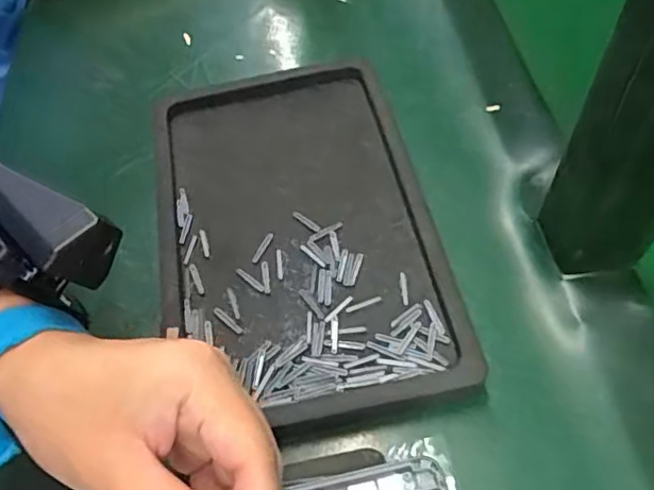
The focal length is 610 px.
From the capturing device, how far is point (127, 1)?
0.52 meters

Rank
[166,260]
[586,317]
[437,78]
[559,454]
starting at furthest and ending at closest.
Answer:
[437,78] → [166,260] → [586,317] → [559,454]

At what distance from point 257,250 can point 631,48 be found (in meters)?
0.21

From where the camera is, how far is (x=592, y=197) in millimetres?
290

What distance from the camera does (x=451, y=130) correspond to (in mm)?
415

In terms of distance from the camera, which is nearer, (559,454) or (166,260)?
(559,454)

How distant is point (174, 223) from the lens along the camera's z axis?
0.36 m

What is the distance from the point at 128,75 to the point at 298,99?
0.462ft

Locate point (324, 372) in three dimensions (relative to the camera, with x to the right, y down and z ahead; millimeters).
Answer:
(-1, 64, 302)

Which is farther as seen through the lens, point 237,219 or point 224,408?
point 237,219

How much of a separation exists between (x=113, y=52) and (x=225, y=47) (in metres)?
0.09

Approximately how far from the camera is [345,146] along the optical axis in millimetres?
392

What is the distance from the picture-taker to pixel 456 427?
0.973 ft

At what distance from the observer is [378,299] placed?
32.5cm

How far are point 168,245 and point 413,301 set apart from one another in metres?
0.15

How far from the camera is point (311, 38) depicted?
488mm

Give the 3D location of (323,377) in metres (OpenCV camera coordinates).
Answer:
(-0.002, 0.066, 0.300)

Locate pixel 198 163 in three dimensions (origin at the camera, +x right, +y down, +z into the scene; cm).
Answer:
(-8.4, -5.3, 39.2)

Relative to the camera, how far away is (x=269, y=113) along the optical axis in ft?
1.34

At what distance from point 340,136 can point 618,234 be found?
178 millimetres

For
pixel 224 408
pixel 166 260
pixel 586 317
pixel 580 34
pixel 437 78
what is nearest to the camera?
pixel 224 408

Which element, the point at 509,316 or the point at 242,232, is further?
the point at 242,232

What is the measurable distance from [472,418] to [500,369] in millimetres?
30
